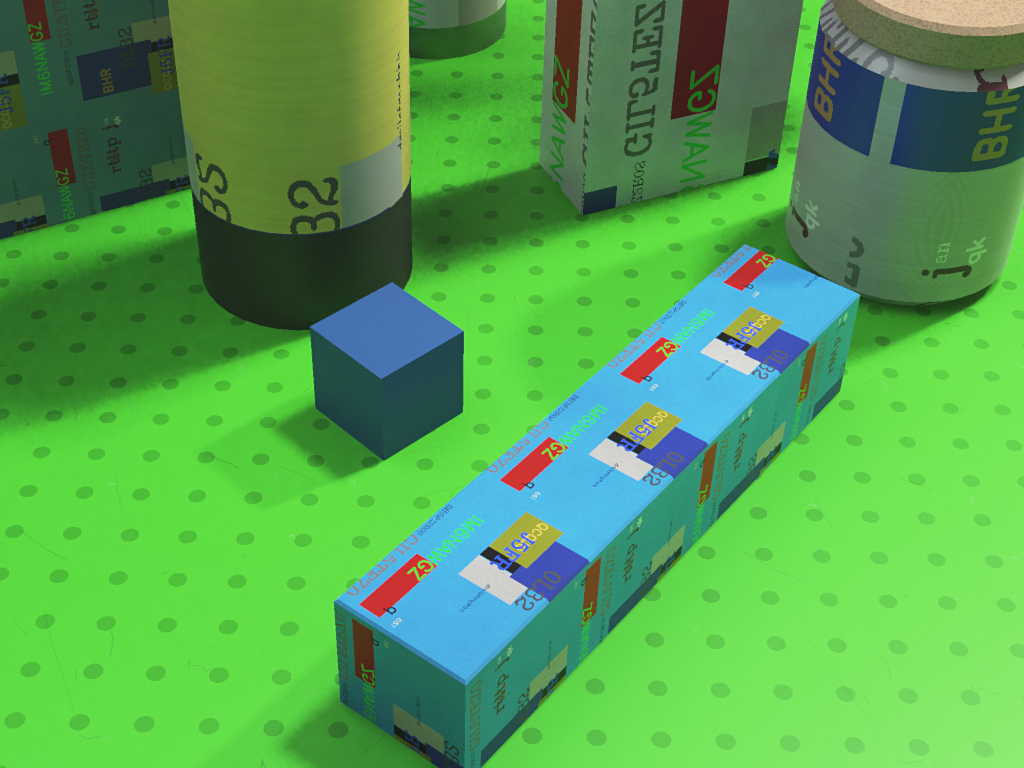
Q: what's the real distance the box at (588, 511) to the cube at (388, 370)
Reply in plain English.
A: The Euclidean distance from the box at (588, 511) to the cube at (388, 370) measures 3.5 in.
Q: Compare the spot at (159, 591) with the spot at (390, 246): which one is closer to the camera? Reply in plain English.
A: Looking at the spot at (159, 591) and the spot at (390, 246), the camera sits closer to the spot at (159, 591).
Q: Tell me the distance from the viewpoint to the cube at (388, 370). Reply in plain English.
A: Measured from the camera, the cube at (388, 370) is 19.4 in away.
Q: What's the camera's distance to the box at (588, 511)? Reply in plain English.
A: The range from the camera to the box at (588, 511) is 17.2 in.
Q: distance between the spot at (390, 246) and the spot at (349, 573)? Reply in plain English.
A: As the crow flies, the spot at (390, 246) to the spot at (349, 573) is 5.2 in.
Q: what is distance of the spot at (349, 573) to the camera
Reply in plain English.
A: The image puts the spot at (349, 573) at a depth of 18.7 in.
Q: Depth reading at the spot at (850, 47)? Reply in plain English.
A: The depth of the spot at (850, 47) is 20.9 in.
